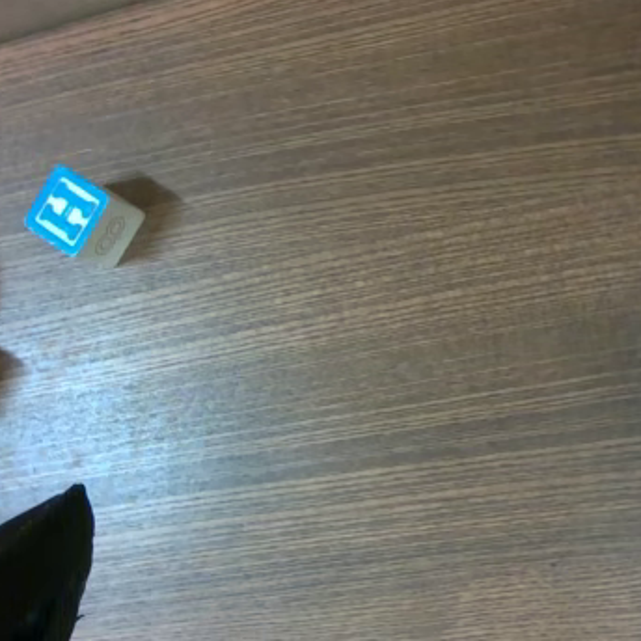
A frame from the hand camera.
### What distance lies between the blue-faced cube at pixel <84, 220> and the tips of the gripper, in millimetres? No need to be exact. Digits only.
210

